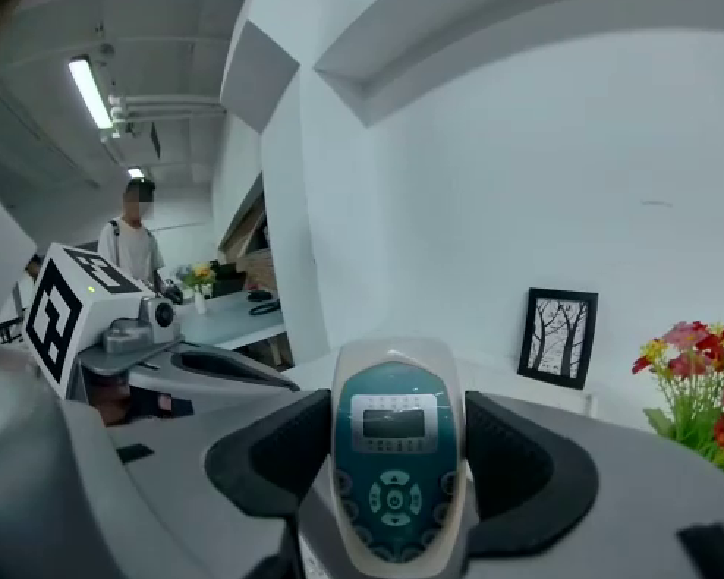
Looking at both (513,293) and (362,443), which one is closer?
(362,443)

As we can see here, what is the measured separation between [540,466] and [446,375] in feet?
0.169

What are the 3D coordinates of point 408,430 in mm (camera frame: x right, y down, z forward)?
(17, 55, 77)

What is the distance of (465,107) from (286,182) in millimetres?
484

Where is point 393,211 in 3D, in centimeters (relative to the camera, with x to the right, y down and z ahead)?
(7.8, -20.1, 54.7)

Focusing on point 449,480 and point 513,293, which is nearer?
point 449,480

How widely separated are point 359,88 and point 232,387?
2.501ft

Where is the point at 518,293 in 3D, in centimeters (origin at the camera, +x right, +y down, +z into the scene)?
(28.1, 0.9, 34.0)

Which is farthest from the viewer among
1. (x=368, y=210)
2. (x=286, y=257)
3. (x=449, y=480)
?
(x=286, y=257)

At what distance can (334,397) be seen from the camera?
0.092 metres

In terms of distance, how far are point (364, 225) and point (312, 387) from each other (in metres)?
0.411

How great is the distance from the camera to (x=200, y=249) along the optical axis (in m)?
4.084

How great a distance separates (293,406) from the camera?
0.249 feet

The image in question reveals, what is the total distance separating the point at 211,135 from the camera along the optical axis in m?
2.282

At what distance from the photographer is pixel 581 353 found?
9.30 inches

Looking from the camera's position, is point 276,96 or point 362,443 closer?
point 362,443

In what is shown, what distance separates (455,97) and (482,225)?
280mm

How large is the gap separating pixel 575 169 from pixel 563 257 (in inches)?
5.66

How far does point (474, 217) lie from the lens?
1.253 ft

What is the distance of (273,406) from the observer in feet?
0.238

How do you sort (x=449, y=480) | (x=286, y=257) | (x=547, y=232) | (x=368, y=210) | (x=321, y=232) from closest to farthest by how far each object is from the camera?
(x=449, y=480) < (x=547, y=232) < (x=321, y=232) < (x=368, y=210) < (x=286, y=257)

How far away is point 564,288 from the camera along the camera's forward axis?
27.0 centimetres

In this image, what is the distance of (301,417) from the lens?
0.073 metres
